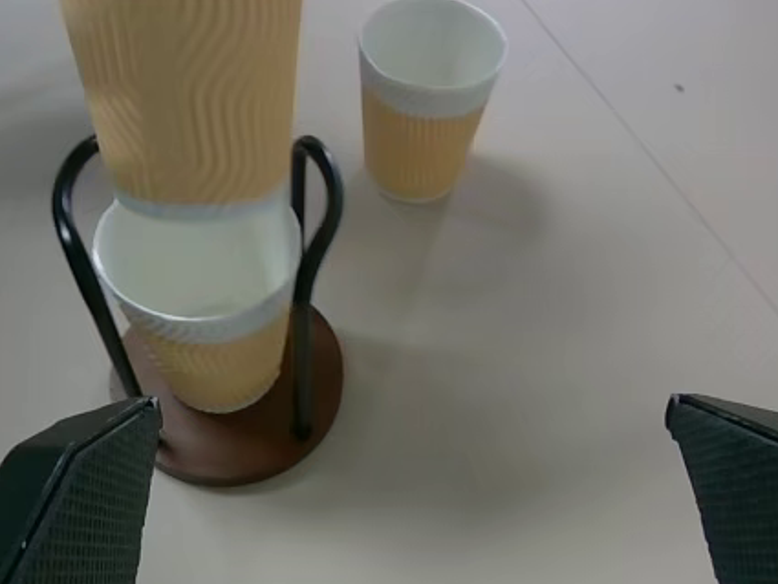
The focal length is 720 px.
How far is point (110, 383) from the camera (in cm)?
32.7
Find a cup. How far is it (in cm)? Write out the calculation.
Location: (431, 50)
Edge pixels: (361, 75), (481, 120)
Span in the image = sqrt((481 - 361)^2 + (120 - 75)^2) = 128 px
True span ≈ 6.1 cm
Depth = focal length * true span / span in the image = 720 * 6.1 / 128 = 34.3 cm
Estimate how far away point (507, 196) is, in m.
0.406
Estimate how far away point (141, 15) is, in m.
0.164
